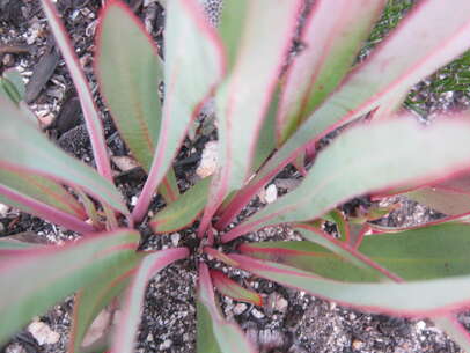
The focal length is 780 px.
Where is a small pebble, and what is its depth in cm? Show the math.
Position in the image: (208, 160)
Opposite edges: (203, 177), (214, 140)
Apparent size = √((214 - 203)² + (177 - 140)²) = 39 px
Real size ≈ 2.0 cm
Depth = focal length × real size / apparent size = 780 × 2.0 / 39 = 40.0 cm
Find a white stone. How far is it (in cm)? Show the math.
Position in the image: (97, 328)
Opposite edges: (83, 346), (108, 311)
Apparent size = √((108 - 83)² + (346 - 311)²) = 43 px
Real size ≈ 1.9 cm
Depth = focal length × real size / apparent size = 780 × 1.9 / 43 = 34.5 cm
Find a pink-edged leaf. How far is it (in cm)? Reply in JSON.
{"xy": [380, 164], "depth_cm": 24.1}
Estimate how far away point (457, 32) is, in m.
0.257
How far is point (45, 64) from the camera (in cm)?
41.1
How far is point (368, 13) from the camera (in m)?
0.277
